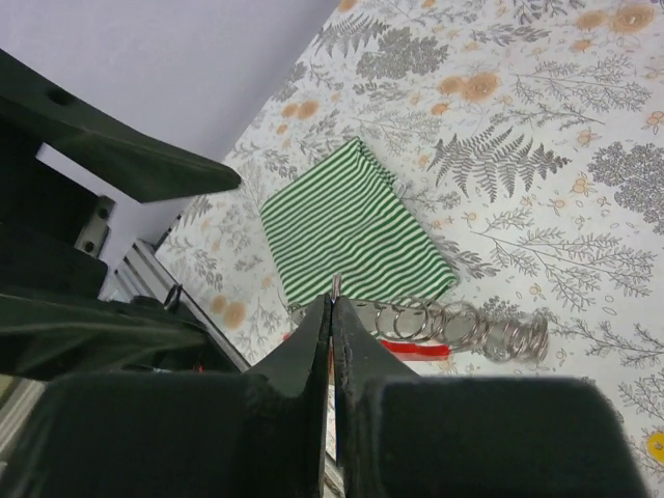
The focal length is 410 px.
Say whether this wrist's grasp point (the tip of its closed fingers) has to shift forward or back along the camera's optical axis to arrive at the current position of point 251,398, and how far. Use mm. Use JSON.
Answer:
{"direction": "back", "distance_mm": 116}

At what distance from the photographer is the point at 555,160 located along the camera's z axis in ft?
1.429

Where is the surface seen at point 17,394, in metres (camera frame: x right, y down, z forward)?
(-0.613, 0.272, 0.773)

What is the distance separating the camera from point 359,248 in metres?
0.503

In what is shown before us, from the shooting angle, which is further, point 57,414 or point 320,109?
point 320,109

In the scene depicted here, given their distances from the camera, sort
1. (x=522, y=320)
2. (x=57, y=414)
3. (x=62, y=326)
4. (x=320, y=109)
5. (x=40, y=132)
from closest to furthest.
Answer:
(x=57, y=414), (x=62, y=326), (x=40, y=132), (x=522, y=320), (x=320, y=109)

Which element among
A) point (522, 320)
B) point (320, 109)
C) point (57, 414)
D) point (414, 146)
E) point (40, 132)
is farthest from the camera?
point (320, 109)

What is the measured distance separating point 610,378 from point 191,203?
0.661 meters

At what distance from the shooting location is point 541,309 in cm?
38.6

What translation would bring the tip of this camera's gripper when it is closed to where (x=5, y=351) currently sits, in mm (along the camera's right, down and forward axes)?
(-128, 19, 7)

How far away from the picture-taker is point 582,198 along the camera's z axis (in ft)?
1.333

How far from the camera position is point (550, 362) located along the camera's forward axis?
36.5 cm

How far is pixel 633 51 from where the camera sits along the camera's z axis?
1.444 ft

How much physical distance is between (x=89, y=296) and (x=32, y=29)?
55.4cm

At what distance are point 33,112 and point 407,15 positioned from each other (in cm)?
63.1

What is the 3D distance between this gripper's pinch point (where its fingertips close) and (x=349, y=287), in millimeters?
341

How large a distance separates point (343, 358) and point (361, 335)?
0.015 m

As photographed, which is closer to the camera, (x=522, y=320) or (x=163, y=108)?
(x=522, y=320)

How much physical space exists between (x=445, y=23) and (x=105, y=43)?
0.509 m

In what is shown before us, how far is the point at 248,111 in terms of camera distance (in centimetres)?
80.7

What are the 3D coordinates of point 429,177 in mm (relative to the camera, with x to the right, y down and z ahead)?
(116, -94, 506)

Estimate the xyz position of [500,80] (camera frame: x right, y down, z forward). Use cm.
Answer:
(20.9, -21.9, 51.0)

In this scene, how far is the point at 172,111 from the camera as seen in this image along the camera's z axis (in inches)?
27.99

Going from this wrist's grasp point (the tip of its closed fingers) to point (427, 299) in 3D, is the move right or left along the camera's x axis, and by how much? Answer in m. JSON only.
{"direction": "right", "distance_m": 0.099}

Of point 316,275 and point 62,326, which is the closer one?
point 62,326

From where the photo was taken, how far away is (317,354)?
92 millimetres

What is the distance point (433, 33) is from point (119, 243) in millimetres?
649
